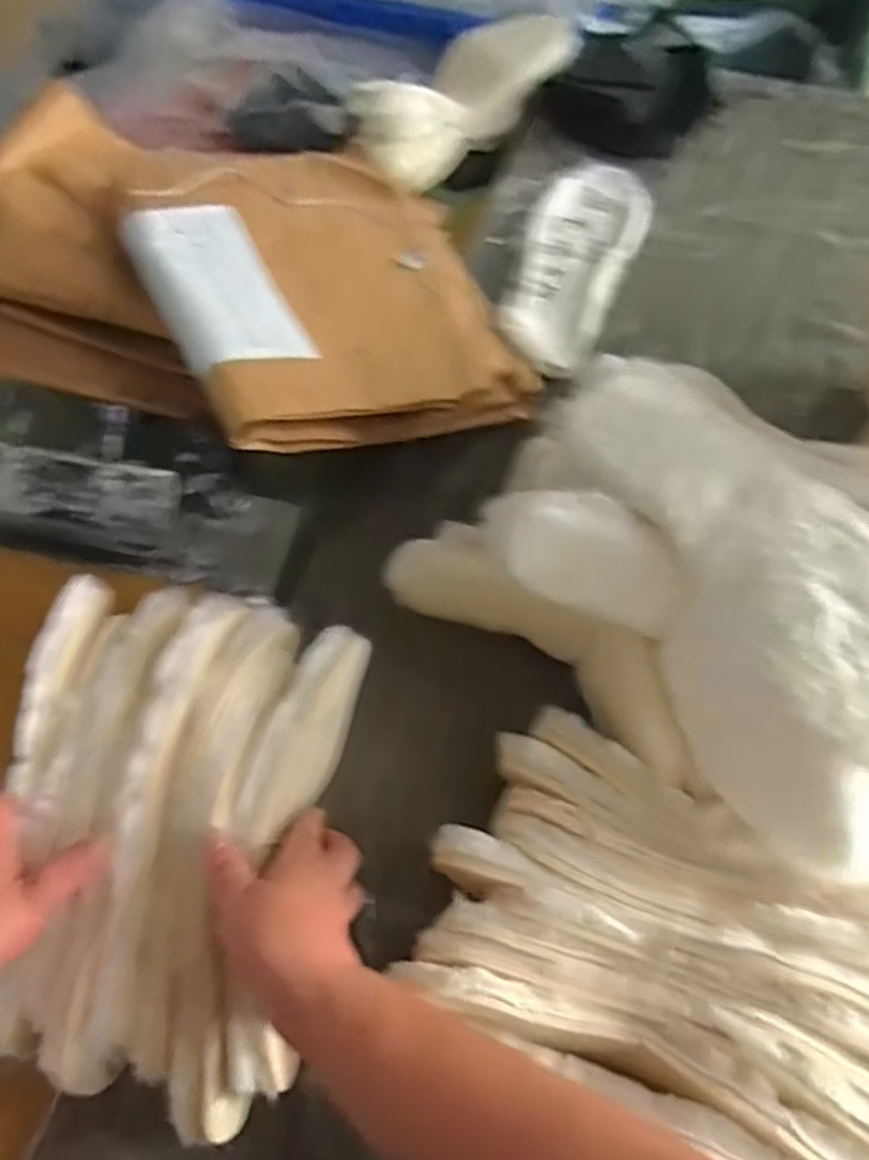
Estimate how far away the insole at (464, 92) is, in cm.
84.1
